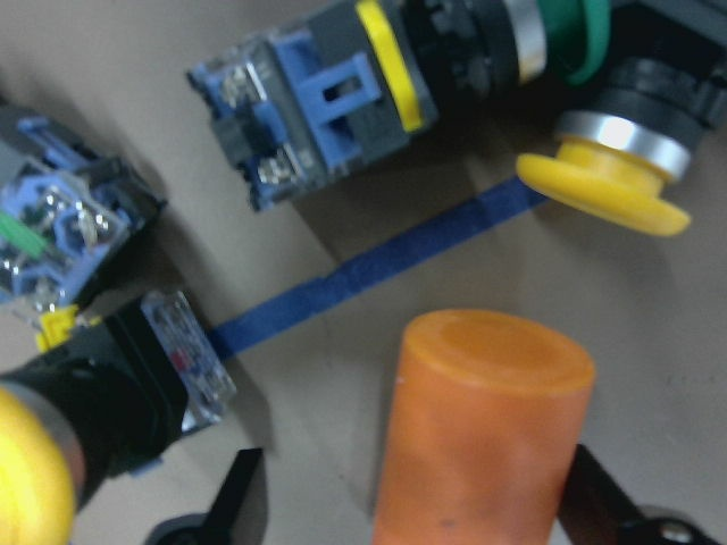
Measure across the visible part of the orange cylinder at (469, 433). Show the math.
Real span: about 4.4 cm
Endpoints: (390, 421), (574, 450)
Apparent span = sqrt((574 - 390)^2 + (450 - 421)^2) = 186 px
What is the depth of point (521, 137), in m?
0.14
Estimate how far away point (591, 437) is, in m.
0.16
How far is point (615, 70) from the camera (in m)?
0.11
